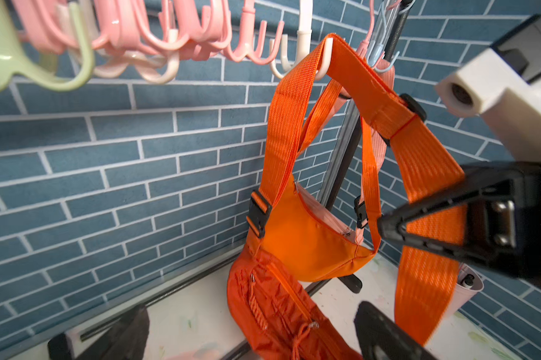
- How far should you strafe to line up with the orange strap at [430, 170]?
- 14.4 centimeters to the right
- Tell me the along-axis distance from the gripper's tips to the orange strap at [430, 170].
- 9.4 centimeters
